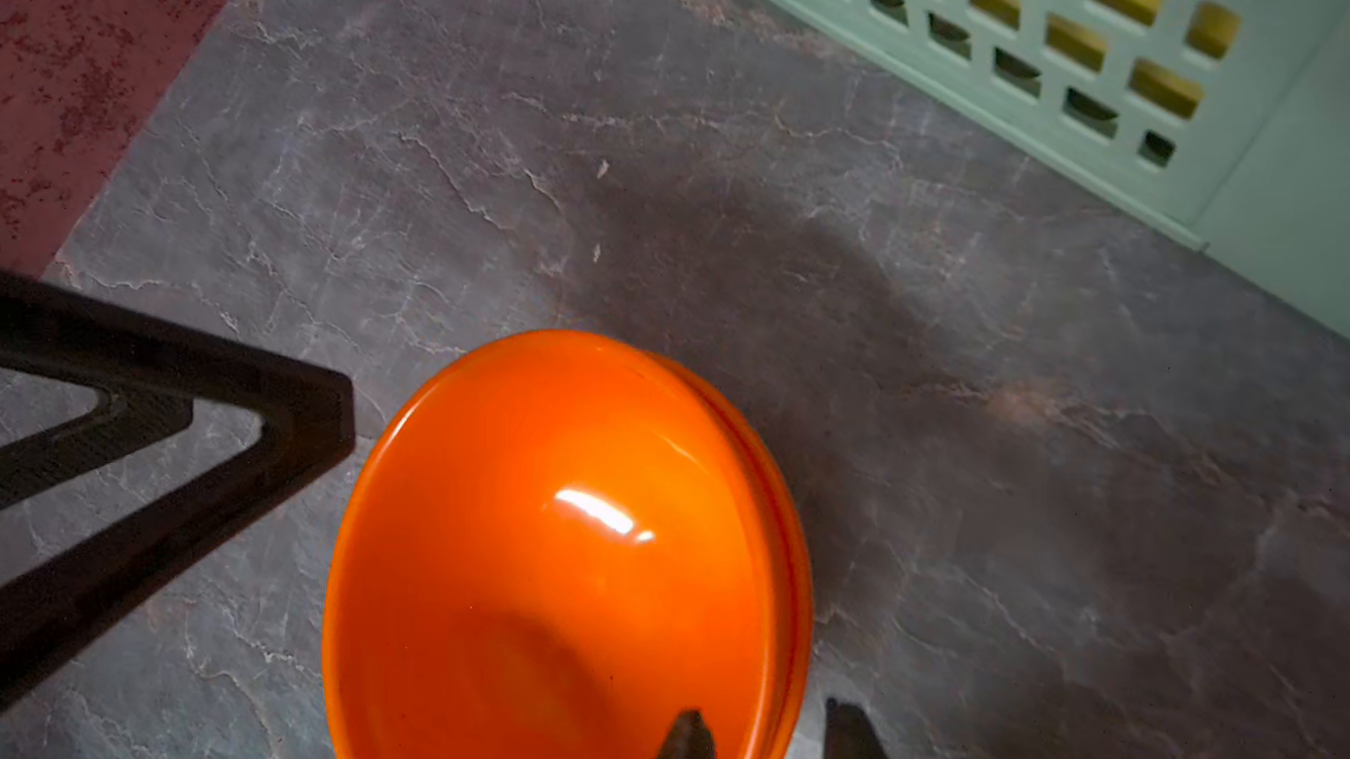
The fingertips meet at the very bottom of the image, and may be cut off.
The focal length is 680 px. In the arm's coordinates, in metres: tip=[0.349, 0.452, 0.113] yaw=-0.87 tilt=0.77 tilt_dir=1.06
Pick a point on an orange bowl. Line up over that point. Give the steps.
Orange bowl: at (571, 582)
Spot straight below the gripper: (874, 655)
Error right in the picture ≈ -0.073 m
Error up in the picture ≈ 0.017 m
Picture right, in the arm's axes = (cos(yaw), sin(yaw)) = (cos(-0.87), sin(-0.87)) = (0.645, -0.764)
Picture up, in the arm's axes = (-sin(yaw), cos(yaw)) = (0.764, 0.645)
Move = error right · picture right + error up · picture up = -0.073 · (0.645, -0.764) + 0.017 · (0.764, 0.645) = (-0.034, 0.067) m
Target = tip + move = (0.349, 0.452) + (-0.034, 0.067) = (0.315, 0.519) m
Length of the move = √((-0.034)² + 0.067²) = 0.075 m
Lined up already (within 0.02 m)? 0.075 ≥ 0.02, so no
